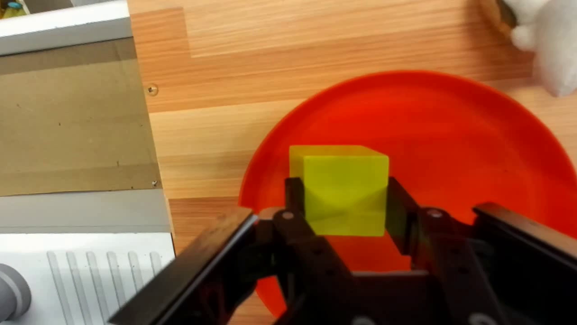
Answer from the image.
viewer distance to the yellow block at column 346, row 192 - 16.0 centimeters
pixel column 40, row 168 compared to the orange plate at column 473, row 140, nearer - The orange plate at column 473, row 140
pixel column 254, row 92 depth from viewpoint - 20.5 centimeters
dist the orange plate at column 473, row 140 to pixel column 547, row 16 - 6.8 centimeters
